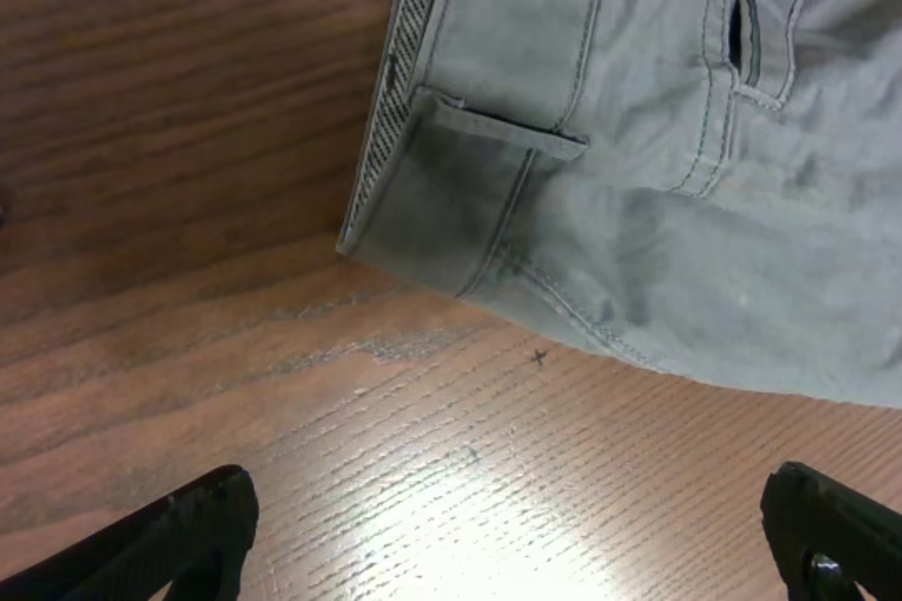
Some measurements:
With the gripper as reference, the grey shorts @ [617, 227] sit to the right.
Along where the gripper points, the separation between its tips and the grey shorts is 106mm.
